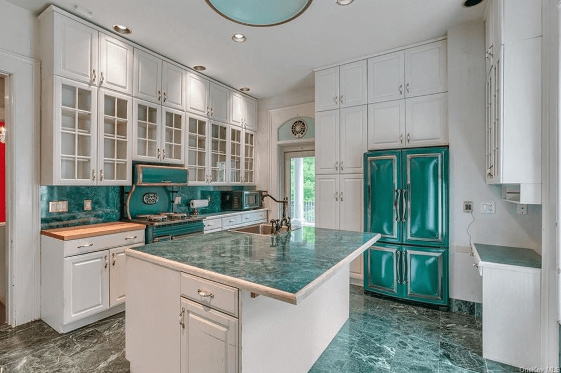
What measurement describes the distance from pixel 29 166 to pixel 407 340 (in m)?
3.83

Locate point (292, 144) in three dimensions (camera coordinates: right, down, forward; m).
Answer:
(0.21, -0.76, 4.98)

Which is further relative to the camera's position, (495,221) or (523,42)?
(495,221)

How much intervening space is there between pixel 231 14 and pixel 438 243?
114 inches

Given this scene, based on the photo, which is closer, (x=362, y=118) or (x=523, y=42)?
(x=523, y=42)

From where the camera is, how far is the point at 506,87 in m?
2.05

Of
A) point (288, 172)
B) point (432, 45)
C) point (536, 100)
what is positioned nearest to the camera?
point (536, 100)

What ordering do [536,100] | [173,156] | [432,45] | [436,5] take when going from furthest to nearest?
[173,156], [432,45], [436,5], [536,100]

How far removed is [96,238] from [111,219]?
28.3 inches

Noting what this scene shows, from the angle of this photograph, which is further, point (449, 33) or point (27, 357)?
point (449, 33)

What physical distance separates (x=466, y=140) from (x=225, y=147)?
333 cm

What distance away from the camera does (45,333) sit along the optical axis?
2453mm

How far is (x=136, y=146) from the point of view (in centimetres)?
324

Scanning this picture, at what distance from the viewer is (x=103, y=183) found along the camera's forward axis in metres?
2.93

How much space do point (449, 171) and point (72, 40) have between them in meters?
4.04

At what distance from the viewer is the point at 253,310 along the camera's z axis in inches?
53.7

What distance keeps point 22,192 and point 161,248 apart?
1.81m

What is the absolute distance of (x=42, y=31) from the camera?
8.73 ft

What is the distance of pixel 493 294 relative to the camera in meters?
2.07

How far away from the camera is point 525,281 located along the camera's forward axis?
77.5 inches

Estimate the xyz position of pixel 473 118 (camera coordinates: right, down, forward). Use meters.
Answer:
(2.01, -0.71, 2.88)

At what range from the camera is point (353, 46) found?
330 cm

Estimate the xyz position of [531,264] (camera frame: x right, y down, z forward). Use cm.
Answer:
(184, 57, 202)
